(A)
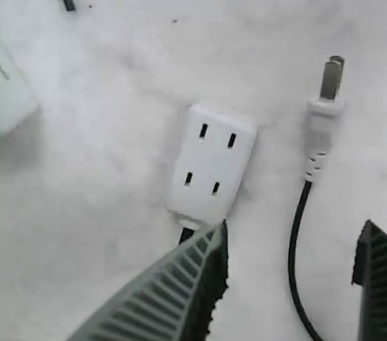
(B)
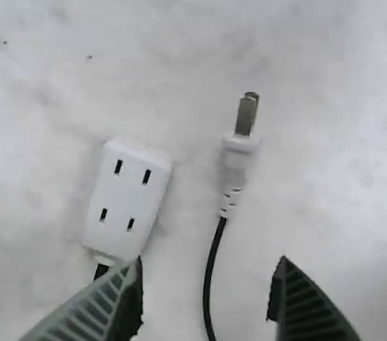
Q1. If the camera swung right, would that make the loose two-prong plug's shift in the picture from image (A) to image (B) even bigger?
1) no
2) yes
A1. 2)

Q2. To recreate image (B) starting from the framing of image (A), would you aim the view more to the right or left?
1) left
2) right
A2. 2)

